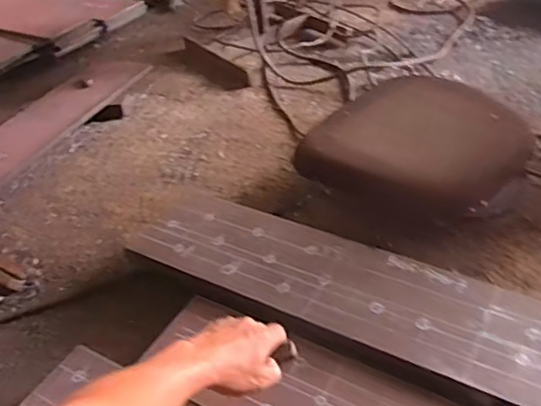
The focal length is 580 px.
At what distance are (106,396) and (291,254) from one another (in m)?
0.622

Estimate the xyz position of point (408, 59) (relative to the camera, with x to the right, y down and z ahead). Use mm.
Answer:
(424, -440, 1801)

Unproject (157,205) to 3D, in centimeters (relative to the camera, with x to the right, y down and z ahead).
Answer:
(-26.7, 0.6, 137.2)

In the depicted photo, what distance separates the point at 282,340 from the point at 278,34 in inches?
57.43

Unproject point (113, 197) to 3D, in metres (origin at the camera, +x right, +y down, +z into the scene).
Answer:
(-0.381, -0.012, 1.407)

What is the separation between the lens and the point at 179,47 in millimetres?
2189

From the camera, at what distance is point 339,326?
918mm

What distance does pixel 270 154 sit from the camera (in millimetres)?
1457

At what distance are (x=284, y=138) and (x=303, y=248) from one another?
551 mm

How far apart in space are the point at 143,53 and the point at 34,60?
39.2 cm

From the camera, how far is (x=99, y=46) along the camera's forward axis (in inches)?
84.92

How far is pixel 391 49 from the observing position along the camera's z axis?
1.853 metres

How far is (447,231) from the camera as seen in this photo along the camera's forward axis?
104.2cm

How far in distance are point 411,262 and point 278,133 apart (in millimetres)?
684

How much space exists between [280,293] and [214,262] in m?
0.139

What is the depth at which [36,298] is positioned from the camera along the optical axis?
44.80 inches

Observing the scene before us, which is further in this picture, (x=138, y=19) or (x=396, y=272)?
(x=138, y=19)

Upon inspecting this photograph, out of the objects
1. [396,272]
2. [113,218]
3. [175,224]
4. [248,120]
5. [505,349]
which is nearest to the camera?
[505,349]

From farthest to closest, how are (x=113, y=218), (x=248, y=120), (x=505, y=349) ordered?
(x=248, y=120) → (x=113, y=218) → (x=505, y=349)

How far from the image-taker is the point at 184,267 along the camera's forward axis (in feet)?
3.380

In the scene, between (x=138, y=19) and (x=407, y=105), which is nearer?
(x=407, y=105)

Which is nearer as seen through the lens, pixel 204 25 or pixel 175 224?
pixel 175 224

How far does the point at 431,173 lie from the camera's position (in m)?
1.042
